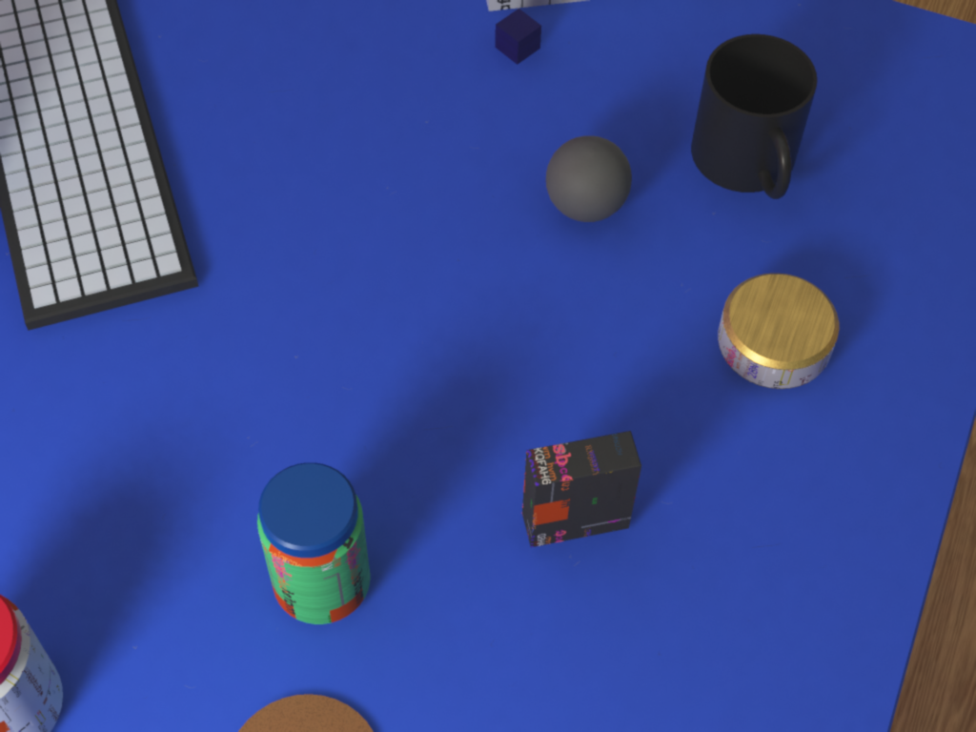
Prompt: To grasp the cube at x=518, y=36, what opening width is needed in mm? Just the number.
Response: 40

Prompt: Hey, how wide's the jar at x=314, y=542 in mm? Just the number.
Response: 64

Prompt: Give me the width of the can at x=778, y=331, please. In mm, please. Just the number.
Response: 83

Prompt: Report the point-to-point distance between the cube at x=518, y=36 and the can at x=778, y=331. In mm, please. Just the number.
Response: 349

